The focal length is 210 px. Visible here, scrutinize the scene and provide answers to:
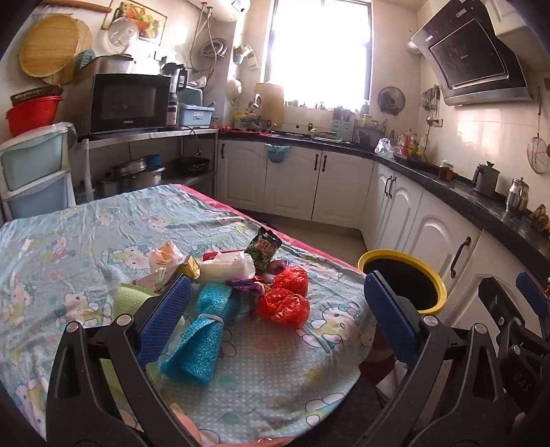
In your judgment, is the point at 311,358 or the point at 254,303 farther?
the point at 254,303

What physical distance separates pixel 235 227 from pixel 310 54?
2.190 meters

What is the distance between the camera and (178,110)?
107.7 cm

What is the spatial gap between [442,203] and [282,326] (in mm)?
651

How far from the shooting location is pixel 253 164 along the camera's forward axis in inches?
64.93

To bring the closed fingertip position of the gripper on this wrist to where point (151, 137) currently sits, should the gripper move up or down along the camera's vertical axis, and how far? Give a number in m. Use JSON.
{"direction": "up", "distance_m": 0.449}

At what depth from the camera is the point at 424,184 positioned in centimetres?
65.1

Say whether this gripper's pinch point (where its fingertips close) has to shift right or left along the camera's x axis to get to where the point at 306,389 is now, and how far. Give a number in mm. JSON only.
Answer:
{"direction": "right", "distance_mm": 36}

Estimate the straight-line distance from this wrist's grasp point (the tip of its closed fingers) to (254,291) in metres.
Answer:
0.147

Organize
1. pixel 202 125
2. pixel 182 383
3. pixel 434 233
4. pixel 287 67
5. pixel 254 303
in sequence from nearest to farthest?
pixel 182 383, pixel 254 303, pixel 434 233, pixel 202 125, pixel 287 67

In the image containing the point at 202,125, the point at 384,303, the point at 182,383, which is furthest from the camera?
the point at 202,125

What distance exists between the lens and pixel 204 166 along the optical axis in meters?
1.541

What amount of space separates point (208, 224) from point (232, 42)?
196.9 cm

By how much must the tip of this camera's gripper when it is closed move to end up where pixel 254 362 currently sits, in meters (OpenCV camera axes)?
(-0.023, 0.134, 0.078)

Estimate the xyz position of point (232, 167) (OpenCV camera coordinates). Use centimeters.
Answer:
(-35.0, -42.1, 169.8)

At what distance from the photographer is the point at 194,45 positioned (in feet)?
4.339

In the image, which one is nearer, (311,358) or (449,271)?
(311,358)

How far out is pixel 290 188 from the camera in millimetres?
1671

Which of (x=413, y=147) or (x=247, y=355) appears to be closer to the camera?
(x=247, y=355)

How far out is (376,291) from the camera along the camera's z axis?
93 millimetres

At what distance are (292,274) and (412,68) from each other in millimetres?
2469

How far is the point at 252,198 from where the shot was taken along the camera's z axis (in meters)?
1.771

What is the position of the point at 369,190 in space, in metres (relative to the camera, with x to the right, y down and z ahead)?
(0.736, -0.222, 1.522)

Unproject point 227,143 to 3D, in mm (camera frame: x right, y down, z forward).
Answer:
(-387, -617, 1624)

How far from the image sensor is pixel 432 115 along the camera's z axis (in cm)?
132.5

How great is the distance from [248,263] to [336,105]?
2.084m

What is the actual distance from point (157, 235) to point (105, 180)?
845 mm
